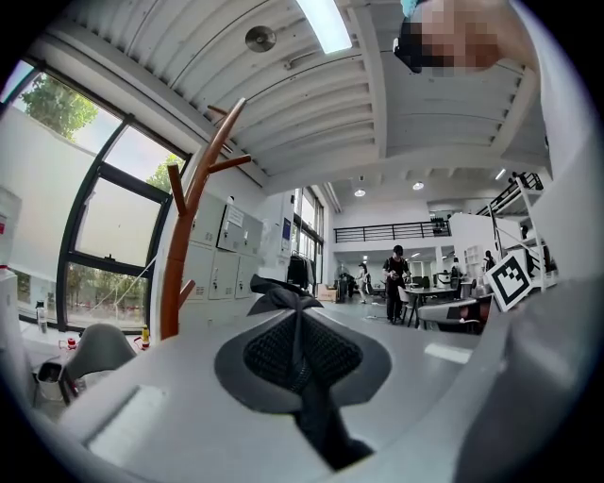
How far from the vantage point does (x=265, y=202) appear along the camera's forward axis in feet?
8.179

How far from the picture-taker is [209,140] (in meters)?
1.353

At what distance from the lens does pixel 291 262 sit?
10.474 feet

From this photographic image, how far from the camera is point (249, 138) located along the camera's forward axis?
1607mm

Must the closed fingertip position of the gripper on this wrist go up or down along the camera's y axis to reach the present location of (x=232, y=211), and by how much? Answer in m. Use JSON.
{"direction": "up", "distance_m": 0.312}

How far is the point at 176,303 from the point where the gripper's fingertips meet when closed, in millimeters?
226

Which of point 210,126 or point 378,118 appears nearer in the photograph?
point 378,118

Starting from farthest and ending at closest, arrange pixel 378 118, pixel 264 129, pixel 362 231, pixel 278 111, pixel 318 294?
1. pixel 362 231
2. pixel 318 294
3. pixel 264 129
4. pixel 278 111
5. pixel 378 118

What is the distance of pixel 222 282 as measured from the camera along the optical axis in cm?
114.2

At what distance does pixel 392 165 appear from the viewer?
1558mm

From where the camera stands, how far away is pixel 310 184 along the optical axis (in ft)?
7.056

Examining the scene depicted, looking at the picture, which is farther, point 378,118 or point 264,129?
point 264,129

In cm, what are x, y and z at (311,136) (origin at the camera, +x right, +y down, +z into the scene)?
(16.2, -130.5, 157.5)

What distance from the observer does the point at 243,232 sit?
1418mm

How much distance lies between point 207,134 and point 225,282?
168.3cm

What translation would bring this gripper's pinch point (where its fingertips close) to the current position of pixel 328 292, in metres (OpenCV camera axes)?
(1.152, 2.068, 5.171)

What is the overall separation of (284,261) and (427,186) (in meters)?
7.783

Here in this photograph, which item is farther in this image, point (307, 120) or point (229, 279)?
point (307, 120)

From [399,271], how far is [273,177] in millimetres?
3104

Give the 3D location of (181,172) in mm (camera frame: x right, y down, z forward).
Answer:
(-1416, -805, 1331)

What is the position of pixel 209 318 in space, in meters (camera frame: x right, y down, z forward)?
(-0.753, 0.668, 0.981)

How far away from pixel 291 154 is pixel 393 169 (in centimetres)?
144.6

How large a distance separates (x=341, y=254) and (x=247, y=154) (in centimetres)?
607.4

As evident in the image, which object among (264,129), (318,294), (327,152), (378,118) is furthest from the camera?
(318,294)

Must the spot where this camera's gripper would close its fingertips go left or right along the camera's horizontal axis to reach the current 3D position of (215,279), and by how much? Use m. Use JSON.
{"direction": "left", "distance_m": 0.720}

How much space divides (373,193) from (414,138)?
590.4cm

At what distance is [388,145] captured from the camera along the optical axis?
1.528 metres
